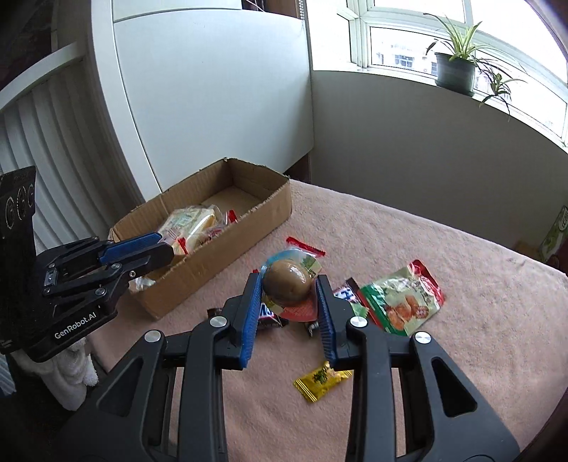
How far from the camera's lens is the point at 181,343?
66mm

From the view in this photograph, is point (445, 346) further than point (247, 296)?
Yes

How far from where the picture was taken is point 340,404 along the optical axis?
0.473ft

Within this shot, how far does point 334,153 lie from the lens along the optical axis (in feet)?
2.652

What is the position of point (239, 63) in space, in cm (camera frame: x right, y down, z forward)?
(-10.5, -37.5, 40.0)

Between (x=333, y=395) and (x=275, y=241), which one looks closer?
(x=333, y=395)

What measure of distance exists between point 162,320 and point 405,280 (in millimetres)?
300

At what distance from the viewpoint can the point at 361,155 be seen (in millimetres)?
748

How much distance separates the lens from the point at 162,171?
13.83 inches

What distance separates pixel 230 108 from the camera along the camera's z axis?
0.440 m

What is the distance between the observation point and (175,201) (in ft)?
1.143

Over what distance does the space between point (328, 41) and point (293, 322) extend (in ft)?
3.163

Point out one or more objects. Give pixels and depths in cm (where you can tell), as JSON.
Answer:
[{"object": "potted spider plant", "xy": [456, 69]}, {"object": "small yellow sachet", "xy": [321, 380], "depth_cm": 15.8}, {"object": "green-and-red pouch", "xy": [405, 302], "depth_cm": 20.4}, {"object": "pink fleece-covered table", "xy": [473, 337]}]

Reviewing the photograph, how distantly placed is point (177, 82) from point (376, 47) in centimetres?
134.0

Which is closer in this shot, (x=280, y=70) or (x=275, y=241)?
(x=275, y=241)

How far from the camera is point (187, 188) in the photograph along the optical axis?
359mm

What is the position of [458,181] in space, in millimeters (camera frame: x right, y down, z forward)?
(603, -151, 574)

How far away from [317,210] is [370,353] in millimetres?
298
